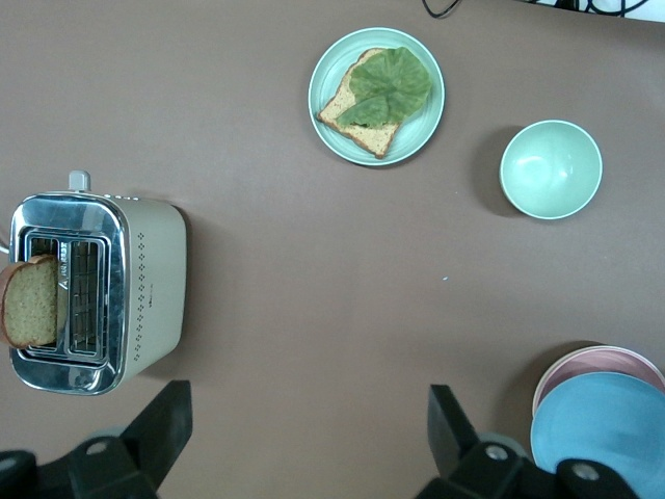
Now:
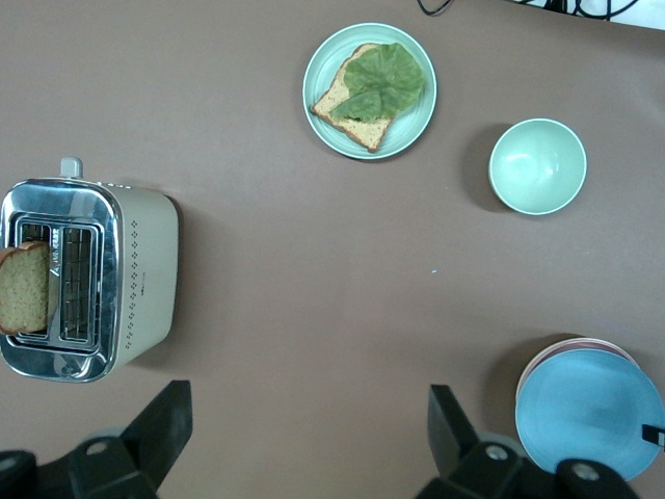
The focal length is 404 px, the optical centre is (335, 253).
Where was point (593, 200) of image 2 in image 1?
[610, 202]
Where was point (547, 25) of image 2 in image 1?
[557, 23]
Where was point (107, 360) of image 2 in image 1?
[116, 372]
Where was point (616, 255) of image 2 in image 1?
[636, 259]
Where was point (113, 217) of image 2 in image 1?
[120, 230]
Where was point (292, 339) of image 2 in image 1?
[301, 348]
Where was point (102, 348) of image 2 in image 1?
[110, 361]
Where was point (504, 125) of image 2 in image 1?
[515, 127]
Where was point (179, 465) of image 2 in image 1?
[190, 475]
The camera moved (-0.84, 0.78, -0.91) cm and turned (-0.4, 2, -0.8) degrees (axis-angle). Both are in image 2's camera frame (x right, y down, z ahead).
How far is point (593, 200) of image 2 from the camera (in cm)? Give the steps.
Match in image 1: (610, 202)
Lens distortion: small
Corrected for the turn = (610, 202) rotated by (0.4, -2, 0.8) degrees = (591, 204)
Shift in y = 204 - 200 = 4 px, too small to triangulate
Depth: about 61.4 cm
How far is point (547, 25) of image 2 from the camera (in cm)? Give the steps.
Match in image 1: (557, 23)
Lens distortion: small
Corrected for the turn = (557, 23) rotated by (0.4, -2, 0.8) degrees = (543, 27)
Shift in x = 543 - 547 = -4 px, too small to triangulate
Depth: about 59.8 cm
